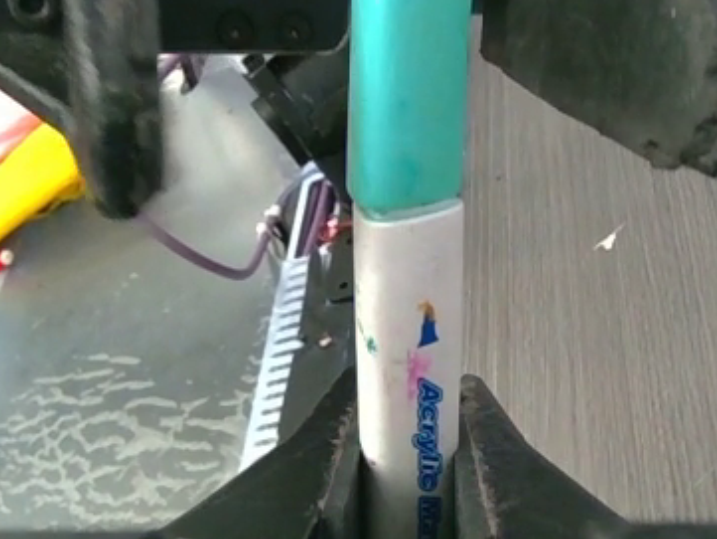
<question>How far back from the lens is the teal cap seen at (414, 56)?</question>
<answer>0.083 metres.</answer>
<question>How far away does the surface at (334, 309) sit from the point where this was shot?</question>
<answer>0.574 metres.</answer>
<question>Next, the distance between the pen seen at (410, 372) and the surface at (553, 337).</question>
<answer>0.391 metres.</answer>
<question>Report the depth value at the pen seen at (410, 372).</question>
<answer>0.097 metres.</answer>
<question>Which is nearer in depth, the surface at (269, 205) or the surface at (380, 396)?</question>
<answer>The surface at (380, 396).</answer>
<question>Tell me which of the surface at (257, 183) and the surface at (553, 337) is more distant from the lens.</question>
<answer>The surface at (257, 183).</answer>
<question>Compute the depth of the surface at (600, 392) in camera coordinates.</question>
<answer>0.434 metres.</answer>
